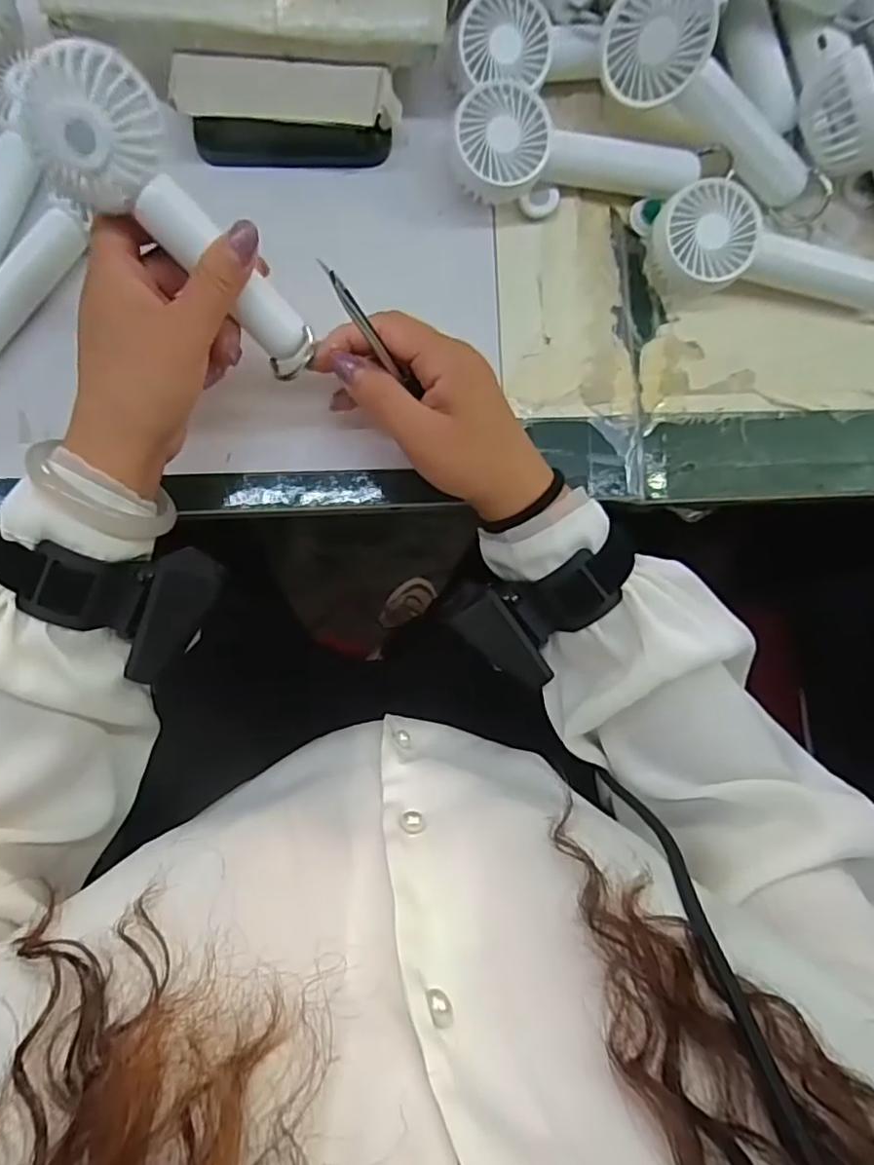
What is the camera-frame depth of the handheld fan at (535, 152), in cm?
35.5
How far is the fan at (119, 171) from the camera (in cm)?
27.6
